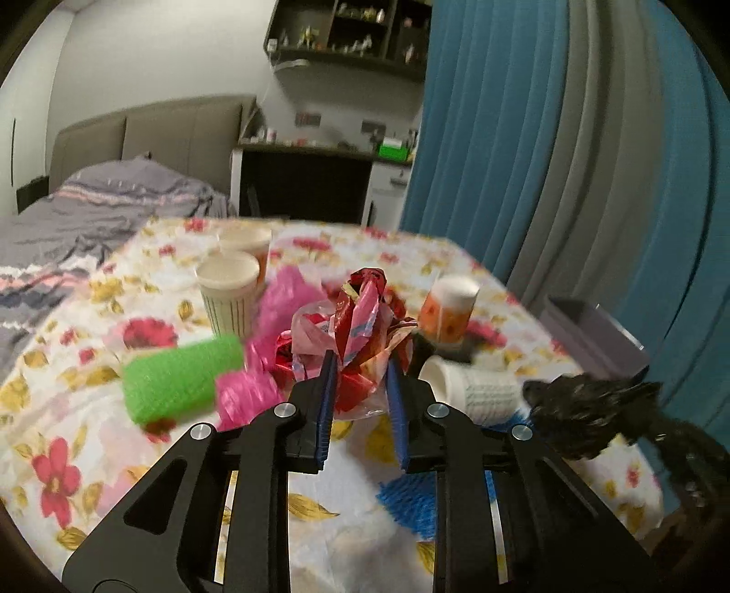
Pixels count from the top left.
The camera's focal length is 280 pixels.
**Question:** how far away is the spot at pixel (235, 343) from the camera in this shot
[m] No need to be exact. Reply in plain English.
**Answer:** Its depth is about 0.23 metres.

**Question:** What depth would a depth sensor at the camera report for the spot at pixel (516, 413) (m)? No need to be exact. Reply in plain English.
**Answer:** It's roughly 0.24 metres from the lens.

**Question:** If you measured from the camera, how much farther would the spot at pixel (430, 70) be than the spot at pixel (378, 426) (m)? No need to be exact. Reply in plain English.
**Answer:** The spot at pixel (430, 70) is 0.86 metres farther back.

